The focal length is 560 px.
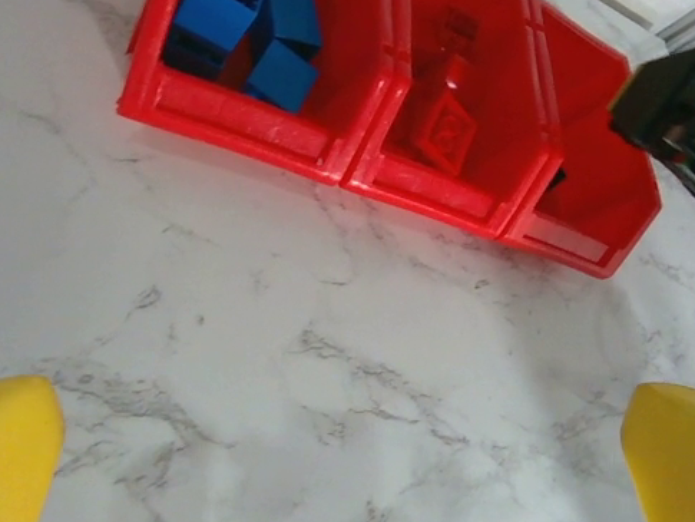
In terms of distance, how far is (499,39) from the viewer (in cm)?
39.6

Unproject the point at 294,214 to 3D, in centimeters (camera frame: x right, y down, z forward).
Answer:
(-3.0, -2.7, 32.1)

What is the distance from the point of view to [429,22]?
15.60 inches

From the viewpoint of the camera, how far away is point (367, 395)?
31.2 centimetres

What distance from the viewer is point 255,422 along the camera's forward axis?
27.2cm

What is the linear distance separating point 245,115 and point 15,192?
0.110m

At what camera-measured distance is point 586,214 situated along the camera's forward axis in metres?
0.440

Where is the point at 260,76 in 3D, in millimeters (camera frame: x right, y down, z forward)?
(-47, -98, 294)

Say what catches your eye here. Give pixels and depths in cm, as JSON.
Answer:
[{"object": "red bricks", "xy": [446, 108], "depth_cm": 34.9}, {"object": "blue bricks", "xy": [240, 15], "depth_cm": 26.2}]

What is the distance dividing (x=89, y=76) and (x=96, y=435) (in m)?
0.173

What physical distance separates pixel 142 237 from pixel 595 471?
13.29 inches

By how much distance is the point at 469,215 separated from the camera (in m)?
0.354

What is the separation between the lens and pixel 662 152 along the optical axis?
1.004ft

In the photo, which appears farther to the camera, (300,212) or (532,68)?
(532,68)

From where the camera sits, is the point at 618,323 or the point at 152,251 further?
the point at 618,323

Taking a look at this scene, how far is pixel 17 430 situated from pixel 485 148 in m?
0.342

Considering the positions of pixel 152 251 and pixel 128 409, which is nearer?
pixel 128 409

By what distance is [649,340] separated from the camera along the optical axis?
48.6 centimetres
